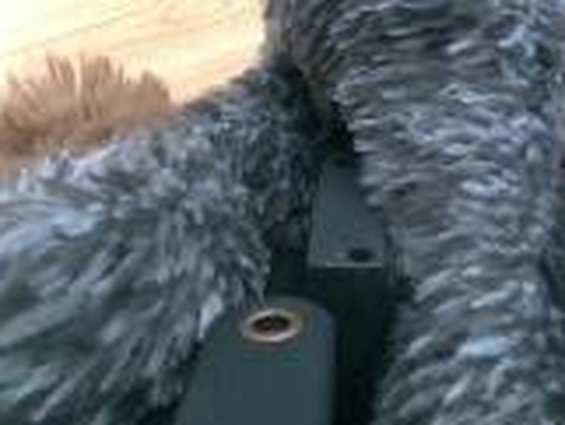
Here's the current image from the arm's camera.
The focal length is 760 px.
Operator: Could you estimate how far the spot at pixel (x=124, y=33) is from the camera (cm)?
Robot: 28cm
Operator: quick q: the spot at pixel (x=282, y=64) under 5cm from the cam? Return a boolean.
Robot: false
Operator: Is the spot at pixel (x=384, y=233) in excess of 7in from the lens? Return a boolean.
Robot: false
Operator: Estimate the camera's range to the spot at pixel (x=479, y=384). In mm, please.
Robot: 73mm
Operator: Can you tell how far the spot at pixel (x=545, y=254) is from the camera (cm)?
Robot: 8cm
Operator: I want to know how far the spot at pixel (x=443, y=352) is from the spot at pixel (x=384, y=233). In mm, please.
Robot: 17mm
